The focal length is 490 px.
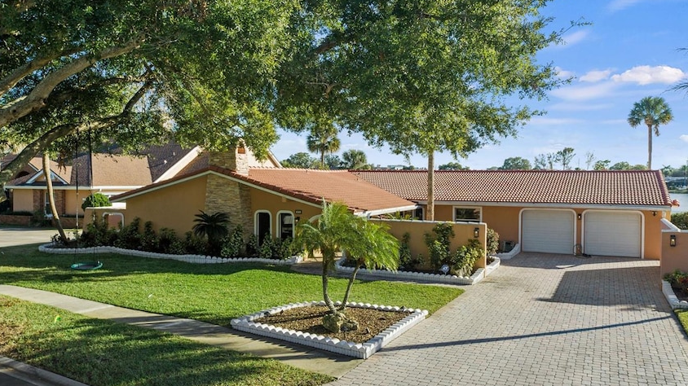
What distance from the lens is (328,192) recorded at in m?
21.1

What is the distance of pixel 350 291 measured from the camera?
13721 millimetres

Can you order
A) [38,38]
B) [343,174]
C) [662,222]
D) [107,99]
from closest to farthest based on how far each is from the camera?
[38,38]
[107,99]
[662,222]
[343,174]

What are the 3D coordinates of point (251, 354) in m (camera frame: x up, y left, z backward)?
(-2.83, 1.61, -8.60)

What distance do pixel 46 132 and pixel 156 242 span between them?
7114 millimetres

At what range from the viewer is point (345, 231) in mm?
9776

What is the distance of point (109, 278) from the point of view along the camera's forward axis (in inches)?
609

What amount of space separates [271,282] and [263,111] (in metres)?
5.17

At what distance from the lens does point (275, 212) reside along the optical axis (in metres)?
20.0

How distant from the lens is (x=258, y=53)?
9.65 m

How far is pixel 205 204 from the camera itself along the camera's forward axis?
67.7 ft

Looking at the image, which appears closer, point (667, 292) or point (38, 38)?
point (38, 38)

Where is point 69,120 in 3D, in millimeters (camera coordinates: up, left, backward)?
(2248, 8510, -15512)

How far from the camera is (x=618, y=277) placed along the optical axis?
16.3m

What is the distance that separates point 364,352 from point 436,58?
6539 mm

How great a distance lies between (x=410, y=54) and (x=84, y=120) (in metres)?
10.2

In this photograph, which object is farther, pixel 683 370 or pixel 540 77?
pixel 540 77

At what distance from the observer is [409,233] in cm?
1748

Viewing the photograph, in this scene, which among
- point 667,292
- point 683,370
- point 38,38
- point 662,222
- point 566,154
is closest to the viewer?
point 683,370

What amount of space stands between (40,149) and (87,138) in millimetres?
4029

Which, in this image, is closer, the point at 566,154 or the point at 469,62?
the point at 469,62

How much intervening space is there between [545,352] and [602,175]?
18.1m

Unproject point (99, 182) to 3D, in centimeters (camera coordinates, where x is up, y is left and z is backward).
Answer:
(71, 1662, -3398)
